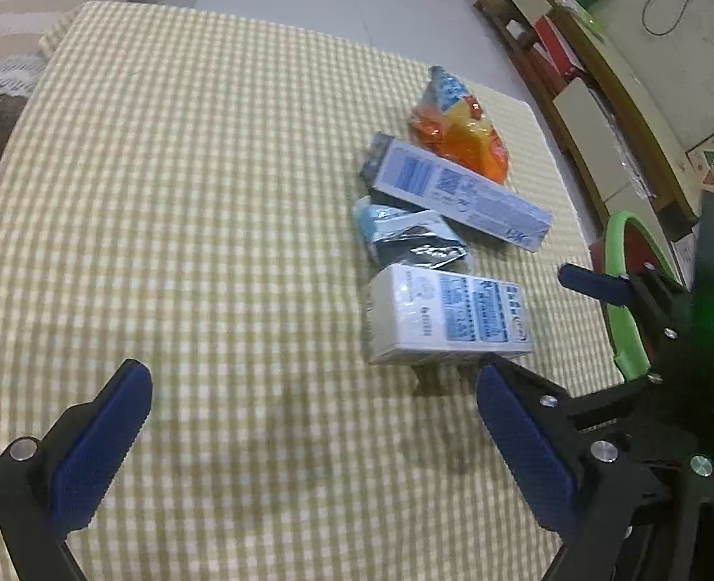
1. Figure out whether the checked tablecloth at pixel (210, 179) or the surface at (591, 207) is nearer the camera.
the checked tablecloth at pixel (210, 179)
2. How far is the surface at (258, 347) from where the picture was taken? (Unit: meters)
~0.222 meters
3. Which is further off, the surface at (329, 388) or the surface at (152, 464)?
the surface at (329, 388)
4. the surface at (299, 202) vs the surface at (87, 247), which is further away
the surface at (299, 202)
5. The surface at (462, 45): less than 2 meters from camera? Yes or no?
yes
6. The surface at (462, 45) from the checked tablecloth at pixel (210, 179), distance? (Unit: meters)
~1.629 meters
